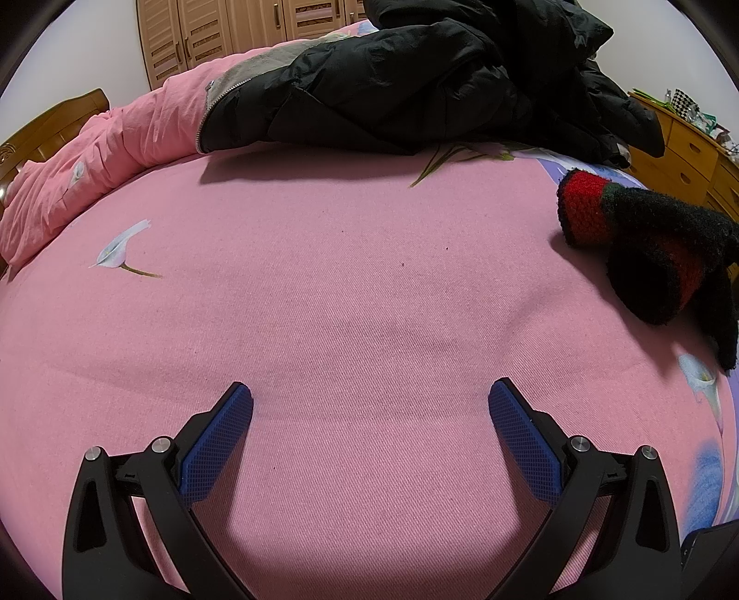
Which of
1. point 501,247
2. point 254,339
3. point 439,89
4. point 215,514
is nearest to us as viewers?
point 215,514

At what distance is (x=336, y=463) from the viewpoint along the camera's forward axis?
0.296 ft

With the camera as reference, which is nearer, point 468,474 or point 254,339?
point 468,474

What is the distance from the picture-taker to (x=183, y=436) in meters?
0.066

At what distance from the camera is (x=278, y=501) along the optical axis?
0.081 m

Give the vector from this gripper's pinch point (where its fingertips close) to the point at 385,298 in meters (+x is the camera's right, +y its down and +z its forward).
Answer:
(0.006, -0.040, 0.004)

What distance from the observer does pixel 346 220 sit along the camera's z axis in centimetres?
17.0

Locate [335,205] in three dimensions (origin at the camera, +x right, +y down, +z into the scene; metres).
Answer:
(-0.023, -0.066, 0.181)

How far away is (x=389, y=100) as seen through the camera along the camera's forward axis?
183 mm

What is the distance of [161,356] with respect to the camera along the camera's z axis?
0.383 feet

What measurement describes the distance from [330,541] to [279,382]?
0.066 meters

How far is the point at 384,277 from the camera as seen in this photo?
5.57 inches

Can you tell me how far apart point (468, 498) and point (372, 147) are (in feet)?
0.838

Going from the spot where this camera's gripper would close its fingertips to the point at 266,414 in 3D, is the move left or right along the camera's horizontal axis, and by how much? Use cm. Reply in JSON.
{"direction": "left", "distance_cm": 4.2}

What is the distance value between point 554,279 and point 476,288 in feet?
0.171

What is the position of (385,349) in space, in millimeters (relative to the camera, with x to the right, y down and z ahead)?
(6, 18, 118)

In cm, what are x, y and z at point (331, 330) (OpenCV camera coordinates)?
(-1.7, 1.1, 12.4)

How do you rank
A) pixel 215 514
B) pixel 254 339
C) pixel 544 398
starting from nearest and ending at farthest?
pixel 215 514
pixel 544 398
pixel 254 339

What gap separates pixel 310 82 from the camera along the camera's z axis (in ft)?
0.558

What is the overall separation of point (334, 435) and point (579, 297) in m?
0.145

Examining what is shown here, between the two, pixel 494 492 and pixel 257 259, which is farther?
pixel 257 259

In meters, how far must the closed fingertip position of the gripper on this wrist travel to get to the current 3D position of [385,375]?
0.021

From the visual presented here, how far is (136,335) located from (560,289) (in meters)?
0.243

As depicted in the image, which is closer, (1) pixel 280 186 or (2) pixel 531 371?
(2) pixel 531 371

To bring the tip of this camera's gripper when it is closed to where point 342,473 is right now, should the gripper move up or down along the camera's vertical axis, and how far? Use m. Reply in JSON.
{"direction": "down", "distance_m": 0.023}

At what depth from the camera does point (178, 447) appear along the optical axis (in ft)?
0.198

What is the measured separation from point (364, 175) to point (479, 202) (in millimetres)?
89
